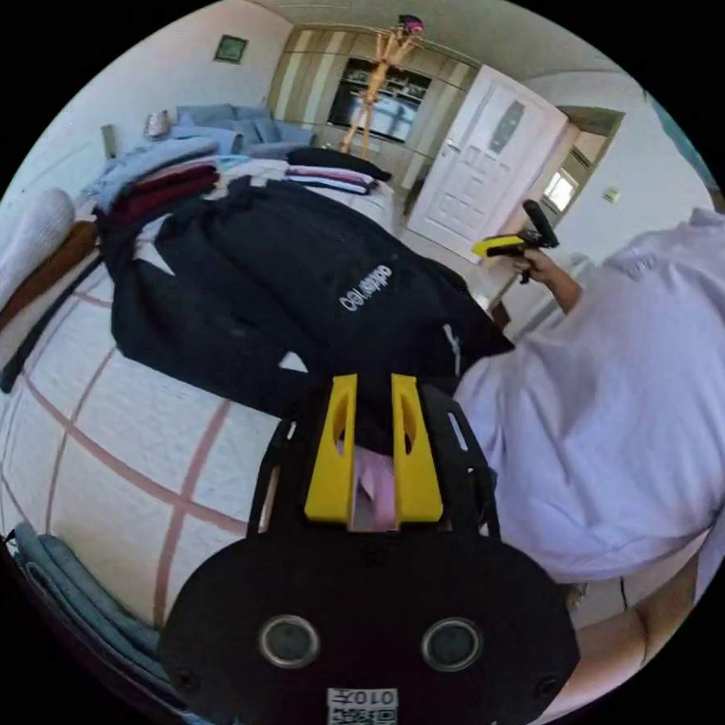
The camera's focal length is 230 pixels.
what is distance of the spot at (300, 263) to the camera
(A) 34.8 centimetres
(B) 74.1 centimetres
A
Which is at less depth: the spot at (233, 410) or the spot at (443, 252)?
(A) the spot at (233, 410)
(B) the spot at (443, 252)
A
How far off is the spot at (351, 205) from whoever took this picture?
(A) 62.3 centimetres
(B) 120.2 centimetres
A
